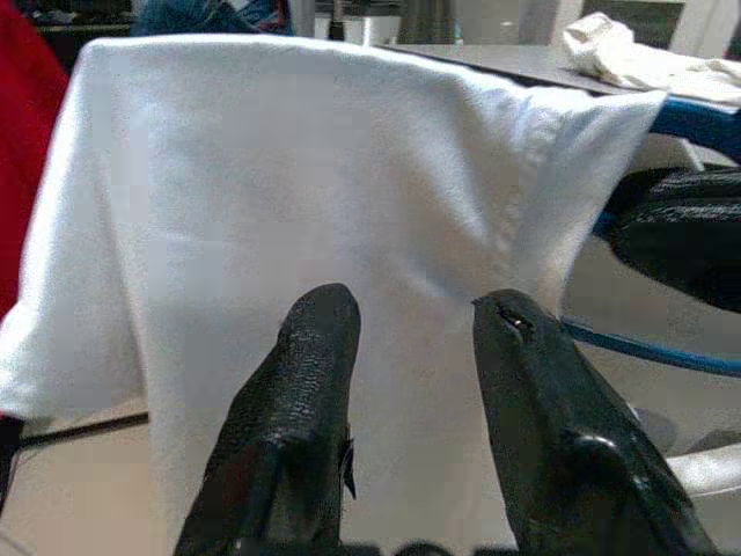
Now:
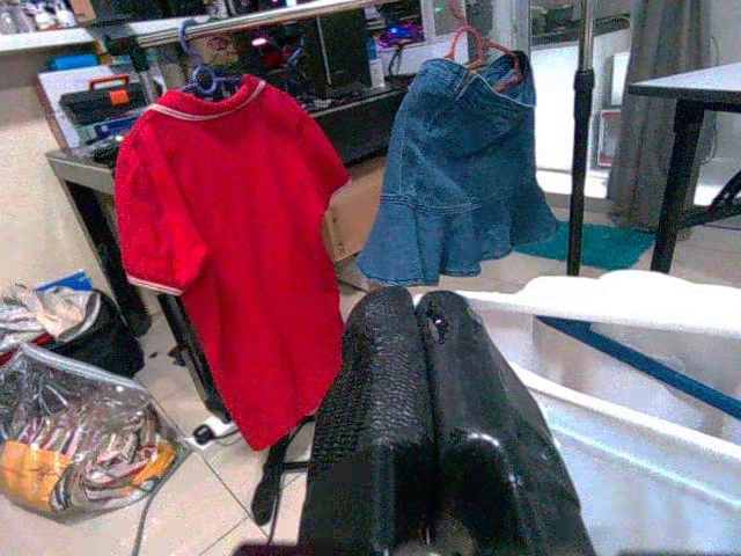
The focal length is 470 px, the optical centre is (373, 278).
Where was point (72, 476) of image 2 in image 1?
out of view
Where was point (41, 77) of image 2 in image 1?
out of view
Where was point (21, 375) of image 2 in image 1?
out of view
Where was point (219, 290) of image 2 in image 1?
out of view
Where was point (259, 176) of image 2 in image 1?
out of view
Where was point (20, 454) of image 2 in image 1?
out of view
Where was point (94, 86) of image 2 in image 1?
out of view
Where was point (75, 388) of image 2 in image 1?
out of view
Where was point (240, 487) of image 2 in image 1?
out of view
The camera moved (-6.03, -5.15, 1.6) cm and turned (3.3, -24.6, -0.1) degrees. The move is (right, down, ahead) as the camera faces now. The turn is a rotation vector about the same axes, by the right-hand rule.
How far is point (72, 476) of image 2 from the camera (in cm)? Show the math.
Match in image 1: out of view, so can't triangulate
Estimated depth ≈ 94.4 cm
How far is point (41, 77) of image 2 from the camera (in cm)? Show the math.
Match in image 1: out of view, so can't triangulate
Estimated depth ≈ 122.4 cm
